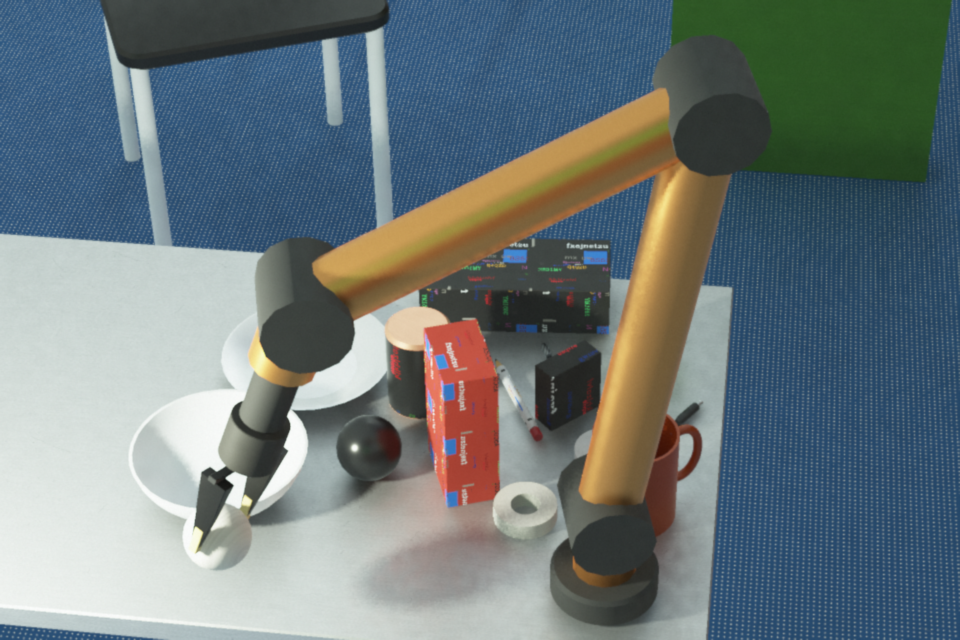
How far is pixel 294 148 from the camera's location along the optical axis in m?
3.911

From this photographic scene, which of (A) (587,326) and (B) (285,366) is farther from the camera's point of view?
(A) (587,326)

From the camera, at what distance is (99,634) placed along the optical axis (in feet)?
9.850

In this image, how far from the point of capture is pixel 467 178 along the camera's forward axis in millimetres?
3830

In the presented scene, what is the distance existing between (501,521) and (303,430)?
238mm

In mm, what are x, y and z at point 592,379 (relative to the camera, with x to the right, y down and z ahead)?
(125, 66, 2378)

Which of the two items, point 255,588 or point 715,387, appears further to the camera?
point 715,387

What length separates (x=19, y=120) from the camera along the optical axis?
13.107 feet

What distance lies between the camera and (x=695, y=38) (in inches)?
72.27

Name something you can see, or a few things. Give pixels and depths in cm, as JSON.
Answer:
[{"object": "box", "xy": [567, 385], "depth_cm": 235.5}, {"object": "plug", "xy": [688, 412], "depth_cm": 238.8}]

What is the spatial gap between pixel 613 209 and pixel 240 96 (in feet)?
2.568

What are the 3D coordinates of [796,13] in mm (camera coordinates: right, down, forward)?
(535, -518, 3612)

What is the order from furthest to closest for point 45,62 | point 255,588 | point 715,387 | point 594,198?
point 45,62 → point 715,387 → point 255,588 → point 594,198

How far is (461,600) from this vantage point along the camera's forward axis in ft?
7.177

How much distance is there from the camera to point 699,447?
2.266m

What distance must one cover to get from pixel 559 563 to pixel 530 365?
13.86 inches

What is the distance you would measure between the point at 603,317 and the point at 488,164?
1.403 m

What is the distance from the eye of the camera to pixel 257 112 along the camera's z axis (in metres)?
4.003
